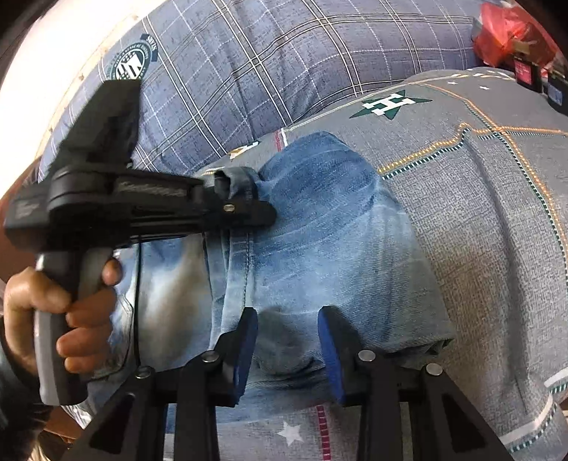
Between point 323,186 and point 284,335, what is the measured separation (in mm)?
99

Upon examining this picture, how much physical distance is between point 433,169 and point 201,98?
1.313ft

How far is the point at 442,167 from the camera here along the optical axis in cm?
14.2

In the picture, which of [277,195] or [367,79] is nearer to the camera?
[277,195]

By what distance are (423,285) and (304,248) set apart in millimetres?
76

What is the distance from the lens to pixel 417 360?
90mm

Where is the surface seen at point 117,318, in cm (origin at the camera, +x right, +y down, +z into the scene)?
(-18.8, 9.3, 19.0)

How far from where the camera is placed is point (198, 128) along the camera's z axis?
0.39m

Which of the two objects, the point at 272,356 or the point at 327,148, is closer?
the point at 272,356

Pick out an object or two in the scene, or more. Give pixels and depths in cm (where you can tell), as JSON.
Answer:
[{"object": "blue checked quilt", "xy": [281, 55]}, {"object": "jeans", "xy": [319, 229], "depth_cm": 14.4}]

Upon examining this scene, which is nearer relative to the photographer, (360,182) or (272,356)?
(272,356)

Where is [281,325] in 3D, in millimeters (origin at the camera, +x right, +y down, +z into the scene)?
(-2, 55, 126)

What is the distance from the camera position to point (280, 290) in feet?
0.45

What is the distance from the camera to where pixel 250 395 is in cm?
11.7

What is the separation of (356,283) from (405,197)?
0.08 m

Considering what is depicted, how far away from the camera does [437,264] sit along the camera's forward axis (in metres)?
0.11

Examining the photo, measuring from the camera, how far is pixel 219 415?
116 mm

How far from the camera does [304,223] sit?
5.97 inches
